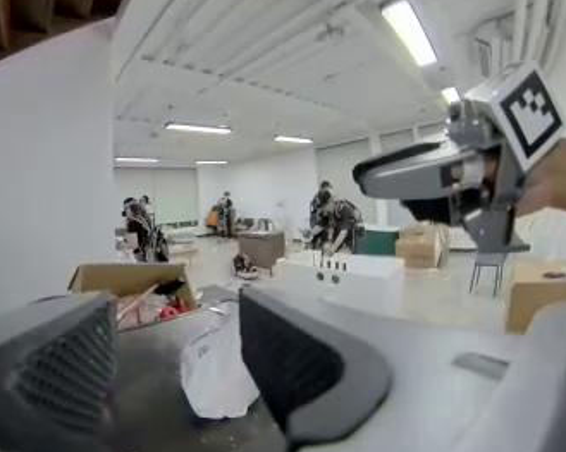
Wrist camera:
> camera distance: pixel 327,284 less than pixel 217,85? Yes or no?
No.
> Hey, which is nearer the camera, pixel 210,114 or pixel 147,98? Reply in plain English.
I'd say pixel 147,98.
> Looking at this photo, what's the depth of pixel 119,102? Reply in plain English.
The depth is 2.61 metres.
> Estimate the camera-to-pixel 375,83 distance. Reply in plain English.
Looks like 3.30 metres.
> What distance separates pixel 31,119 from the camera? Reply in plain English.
0.84 metres, roughly.
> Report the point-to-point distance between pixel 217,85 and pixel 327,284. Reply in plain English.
Roughly 2.66 metres in a straight line.
